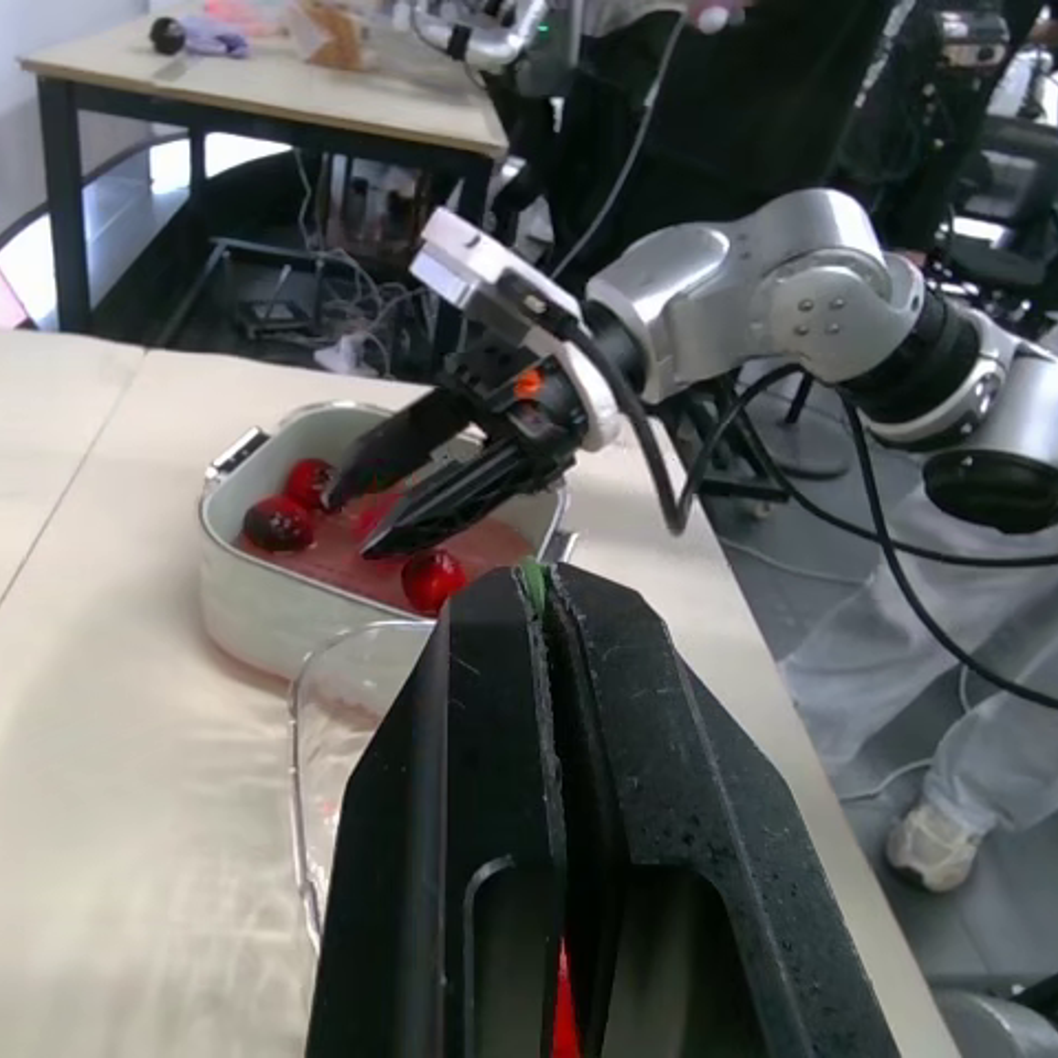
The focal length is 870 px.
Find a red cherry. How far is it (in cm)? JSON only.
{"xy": [435, 574], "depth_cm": 35.8}
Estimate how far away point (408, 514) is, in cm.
35.1
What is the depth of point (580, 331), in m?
0.331
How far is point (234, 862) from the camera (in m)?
0.312
